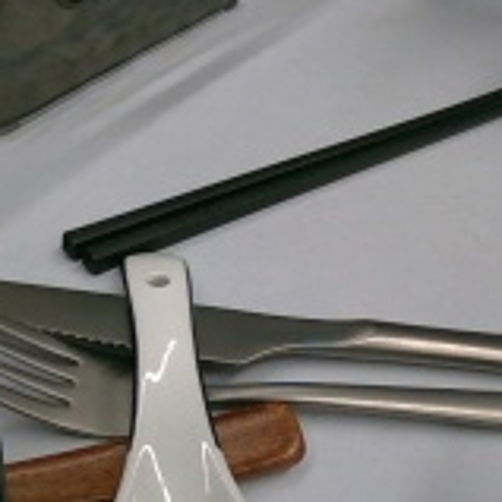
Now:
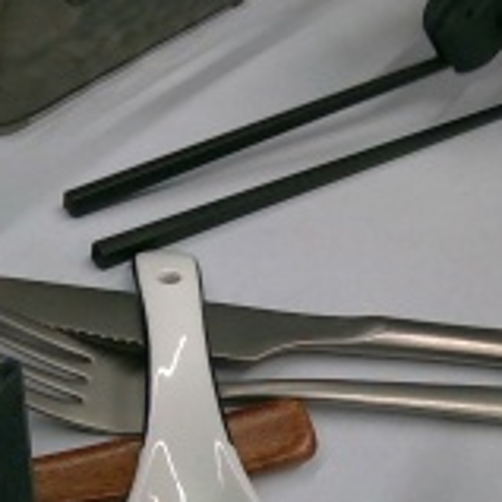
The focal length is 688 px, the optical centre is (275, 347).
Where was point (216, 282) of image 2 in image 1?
[206, 285]
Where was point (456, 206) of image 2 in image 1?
[447, 210]
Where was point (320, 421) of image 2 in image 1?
[308, 425]
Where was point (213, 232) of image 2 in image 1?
[205, 235]
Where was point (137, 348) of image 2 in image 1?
[125, 352]
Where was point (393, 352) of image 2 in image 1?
[381, 355]
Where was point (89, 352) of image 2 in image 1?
[77, 355]
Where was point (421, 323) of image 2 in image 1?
[411, 327]
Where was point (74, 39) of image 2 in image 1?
[65, 41]
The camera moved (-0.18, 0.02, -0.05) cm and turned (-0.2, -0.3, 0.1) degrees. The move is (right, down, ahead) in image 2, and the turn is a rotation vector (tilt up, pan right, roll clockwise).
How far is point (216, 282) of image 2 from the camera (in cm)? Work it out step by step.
Same point in image 1: (206, 285)
Lens distortion: small
Without the rotation = (206, 285) rotated by (0.2, 0.3, -0.1) degrees = (210, 283)
Disparity in x = 210 - 216 = -6 px, too small to triangulate
Depth by eye ≈ 19.0 cm
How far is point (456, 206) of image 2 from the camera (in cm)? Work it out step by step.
Same point in image 1: (447, 210)
Lens distortion: small
Without the rotation = (447, 210) rotated by (0.2, 0.3, -0.1) degrees = (451, 207)
Disparity in x = 451 - 456 = -5 px, too small to triangulate
Depth by eye ≈ 22.6 cm
